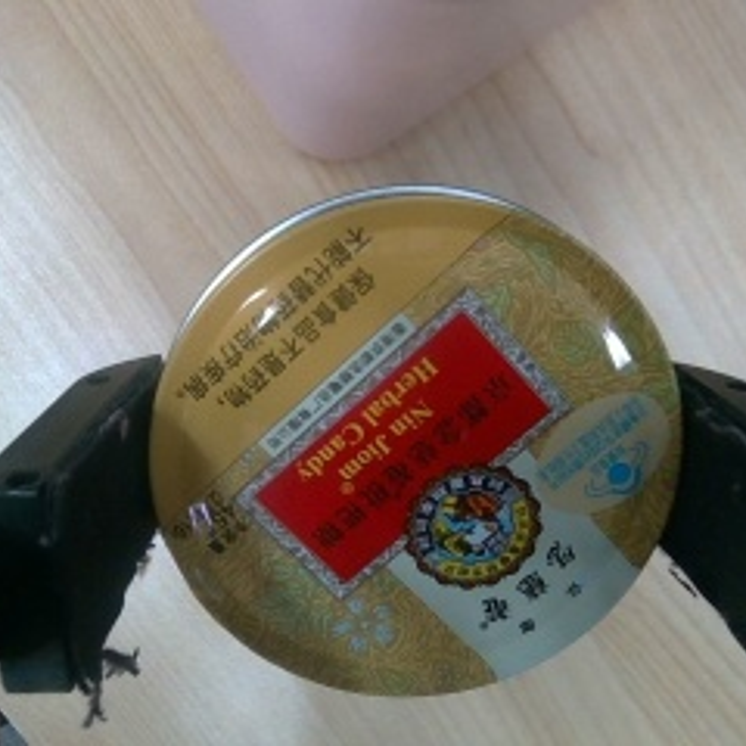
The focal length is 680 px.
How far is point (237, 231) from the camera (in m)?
0.21
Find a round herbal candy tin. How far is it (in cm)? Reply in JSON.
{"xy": [418, 427], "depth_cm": 8.1}
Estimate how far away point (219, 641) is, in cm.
21.9
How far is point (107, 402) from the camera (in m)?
0.08
